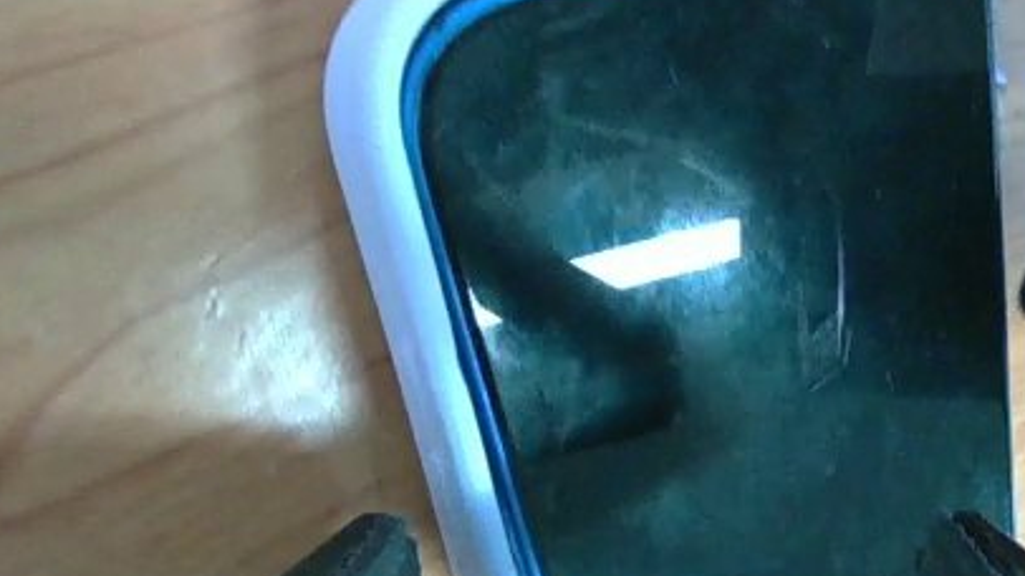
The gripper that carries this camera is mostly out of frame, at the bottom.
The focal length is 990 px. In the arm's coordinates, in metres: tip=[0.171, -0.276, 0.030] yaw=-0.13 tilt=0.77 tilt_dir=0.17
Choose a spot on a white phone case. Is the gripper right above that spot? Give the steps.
White phone case: pixel (400, 289)
Where the gripper would land: (626, 547)
Offset right in the picture: about -0.020 m
Offset up in the picture: about 0.031 m
Picture right, in the arm's axes = (cos(yaw), sin(yaw)) = (cos(-0.13), sin(-0.13)) = (0.992, -0.130)
Picture up, in the arm's axes = (-sin(yaw), cos(yaw)) = (0.130, 0.992)
Move = offset right * picture right + offset up * picture up = -0.020 * (0.992, -0.130) + 0.031 * (0.130, 0.992) = (-0.016, 0.033) m
Goal = tip + move = (0.171, -0.276) + (-0.016, 0.033) = (0.155, -0.243) m
Length of the move = sqrt((-0.016)^2 + 0.033^2) = 0.037 m
Lined up (within 0.02 m)? 0.037 >= 0.02, so no
